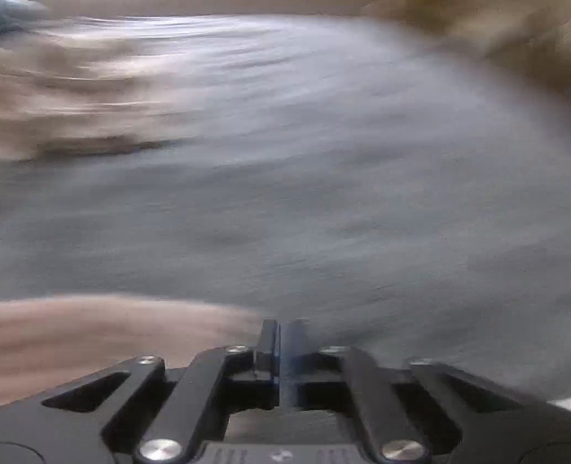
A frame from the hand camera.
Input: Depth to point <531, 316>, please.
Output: 0.239 m
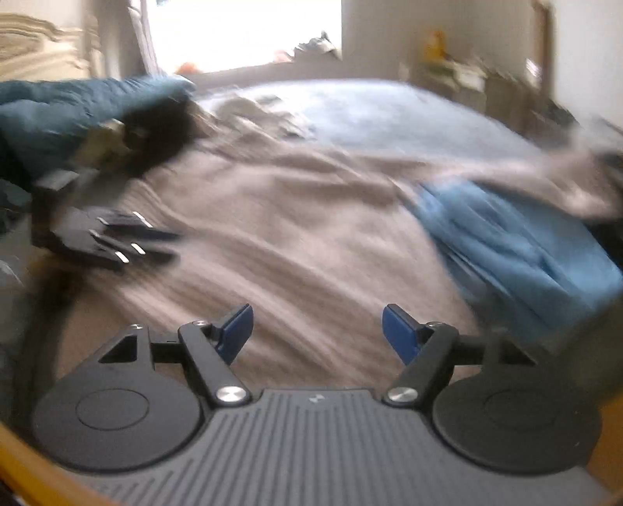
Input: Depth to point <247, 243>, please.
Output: 0.331 m
